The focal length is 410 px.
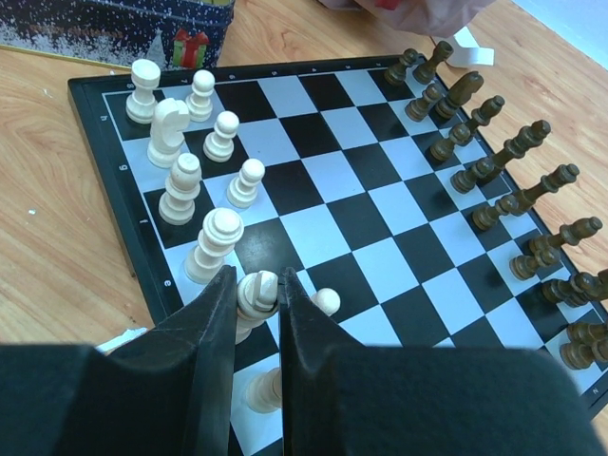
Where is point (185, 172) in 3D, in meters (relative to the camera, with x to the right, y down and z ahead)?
(-0.048, -0.022, 0.162)

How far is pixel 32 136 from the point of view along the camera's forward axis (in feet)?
0.656

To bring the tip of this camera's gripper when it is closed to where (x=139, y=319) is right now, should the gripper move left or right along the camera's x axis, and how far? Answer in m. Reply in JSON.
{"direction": "left", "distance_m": 0.059}

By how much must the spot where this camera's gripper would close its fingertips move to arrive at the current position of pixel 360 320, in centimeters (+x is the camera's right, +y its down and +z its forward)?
(4.5, 2.9, 6.3)

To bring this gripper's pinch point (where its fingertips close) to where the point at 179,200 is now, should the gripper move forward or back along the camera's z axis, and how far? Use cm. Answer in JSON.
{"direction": "forward", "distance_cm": 3.4}

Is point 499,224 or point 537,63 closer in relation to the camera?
point 499,224

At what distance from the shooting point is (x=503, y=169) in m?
0.299

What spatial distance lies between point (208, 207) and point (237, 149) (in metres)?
0.043

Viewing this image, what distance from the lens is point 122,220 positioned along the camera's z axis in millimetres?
184

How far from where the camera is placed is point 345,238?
23.0 centimetres

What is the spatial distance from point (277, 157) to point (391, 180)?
0.078m

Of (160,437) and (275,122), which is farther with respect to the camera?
(275,122)

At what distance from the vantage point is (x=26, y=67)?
21.6 cm

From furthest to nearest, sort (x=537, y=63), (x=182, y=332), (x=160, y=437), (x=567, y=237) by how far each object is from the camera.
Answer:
(x=537, y=63) > (x=567, y=237) > (x=182, y=332) > (x=160, y=437)

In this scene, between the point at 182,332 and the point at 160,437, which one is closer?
the point at 160,437

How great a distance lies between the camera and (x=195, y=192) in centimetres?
17.6

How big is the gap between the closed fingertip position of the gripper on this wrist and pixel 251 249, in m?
0.057

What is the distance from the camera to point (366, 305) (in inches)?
8.51

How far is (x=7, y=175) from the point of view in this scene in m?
0.186

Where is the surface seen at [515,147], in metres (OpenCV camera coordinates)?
(0.140, -0.053, 0.279)

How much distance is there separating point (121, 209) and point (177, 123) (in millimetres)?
48

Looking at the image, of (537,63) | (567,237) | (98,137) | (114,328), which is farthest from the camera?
(537,63)

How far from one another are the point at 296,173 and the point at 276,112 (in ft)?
0.149

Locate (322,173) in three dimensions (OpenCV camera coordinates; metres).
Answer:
(0.011, -0.033, 0.246)

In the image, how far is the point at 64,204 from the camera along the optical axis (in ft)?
0.628

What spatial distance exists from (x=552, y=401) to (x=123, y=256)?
0.190 m

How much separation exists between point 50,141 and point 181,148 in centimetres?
6.8
